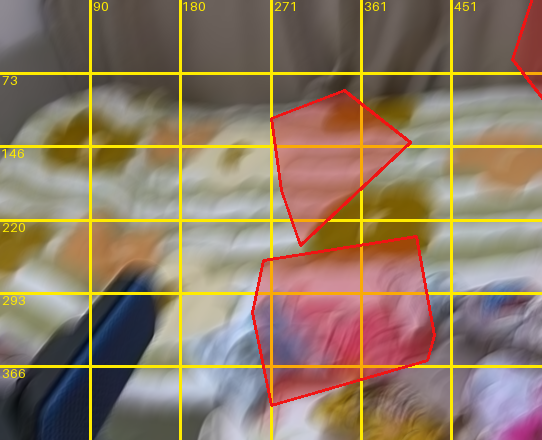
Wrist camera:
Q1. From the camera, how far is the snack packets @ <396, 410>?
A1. 0.399 m

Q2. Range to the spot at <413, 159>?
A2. 1.180 m

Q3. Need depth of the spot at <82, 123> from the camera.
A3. 1.414 m

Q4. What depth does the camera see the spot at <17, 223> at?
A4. 1.052 m

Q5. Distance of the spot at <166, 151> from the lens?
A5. 1.413 m

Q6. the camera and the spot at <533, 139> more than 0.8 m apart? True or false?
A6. True

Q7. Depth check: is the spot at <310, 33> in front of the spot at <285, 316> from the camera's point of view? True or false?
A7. False

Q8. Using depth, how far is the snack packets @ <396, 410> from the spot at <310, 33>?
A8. 1.368 m

